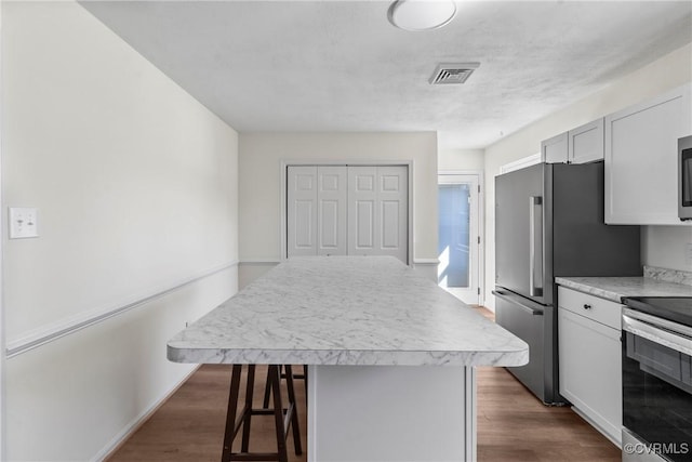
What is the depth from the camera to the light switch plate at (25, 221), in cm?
160.2
